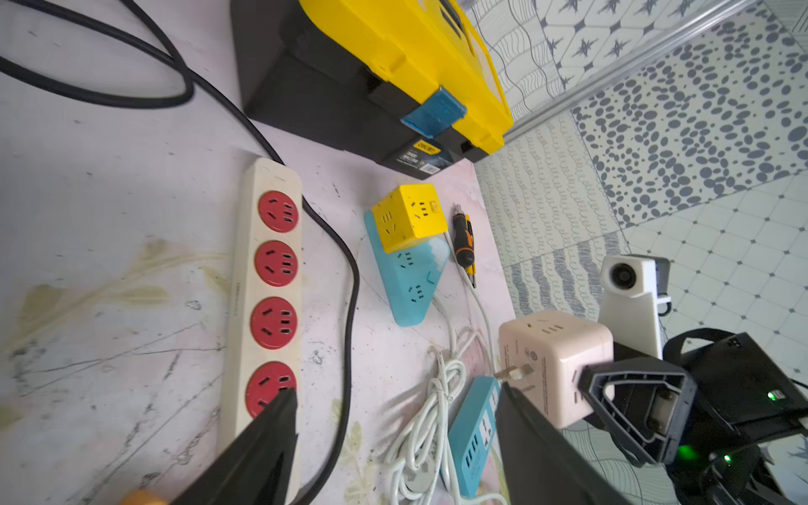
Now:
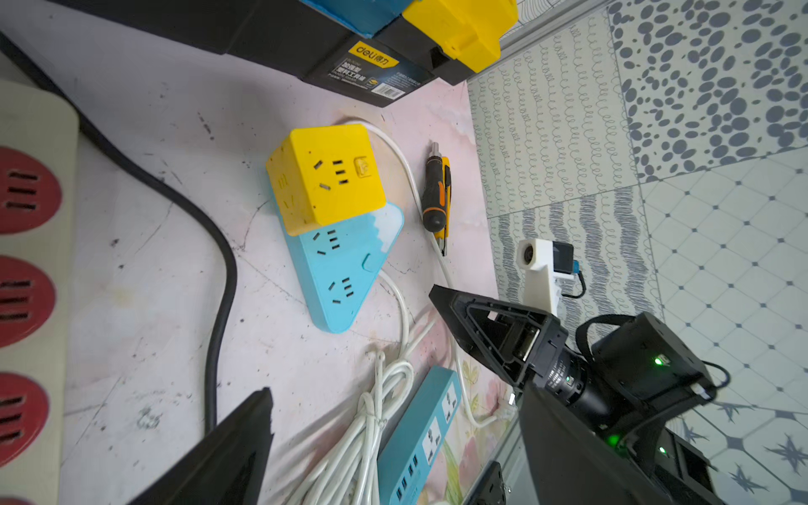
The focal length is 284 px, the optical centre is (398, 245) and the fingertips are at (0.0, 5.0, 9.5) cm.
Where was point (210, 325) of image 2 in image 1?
[345, 306]
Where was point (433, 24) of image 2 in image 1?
[466, 129]
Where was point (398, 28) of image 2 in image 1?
[447, 132]
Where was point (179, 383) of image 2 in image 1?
[330, 340]
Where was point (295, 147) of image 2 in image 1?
[402, 193]
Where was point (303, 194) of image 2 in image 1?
[405, 220]
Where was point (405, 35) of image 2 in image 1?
[448, 136]
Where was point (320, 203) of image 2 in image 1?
[415, 224]
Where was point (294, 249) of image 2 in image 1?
[384, 265]
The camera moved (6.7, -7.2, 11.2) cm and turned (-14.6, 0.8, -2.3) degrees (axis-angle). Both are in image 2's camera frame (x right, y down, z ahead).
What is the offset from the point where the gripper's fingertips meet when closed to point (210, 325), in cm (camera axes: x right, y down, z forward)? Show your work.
In image 1: (345, 306)
Lens distortion: small
Corrected for the turn = (345, 306) rotated by (14.6, -0.8, 2.3) degrees = (341, 231)
Shift in x = 341 - 210 = 131 px
Pixels from centre = 341 - 398 = -57 px
Depth = (focal length * move right - pixels from centre * move ahead) / shift = (284 * 6.7 - (-57) * 11.2) / 131 = (1902.8 - (-638.4)) / 131 = 2541.2 / 131 = 19.4 cm
Right of the camera ~ -12.9 cm
Down from the camera ~ 5.1 cm
From the fingertips = (right, down, depth) - fingertips = (-12.9, 5.1, 19.4) - (0.0, 5.0, 9.5) = (-12.9, 0.1, 9.9) cm
Between the fingers? no
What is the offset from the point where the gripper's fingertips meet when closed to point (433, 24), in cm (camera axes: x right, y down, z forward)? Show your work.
In image 1: (466, 129)
Lens distortion: small
Corrected for the turn = (466, 129) rotated by (14.6, -0.8, 2.3) degrees = (479, 37)
Shift in x = 479 - 433 = 46 px
Pixels from centre = 479 - 398 = 81 px
Depth = (focal length * move right - pixels from centre * move ahead) / shift = (284 * 6.7 - 81 * 11.2) / 46 = (1902.8 - 907.2) / 46 = 995.6 / 46 = 21.6 cm
Right of the camera ~ 2.7 cm
Down from the camera ~ -15.8 cm
From the fingertips = (right, down, depth) - fingertips = (2.7, -15.8, 21.6) - (0.0, 5.0, 9.5) = (2.7, -20.8, 12.1) cm
Between the fingers? no
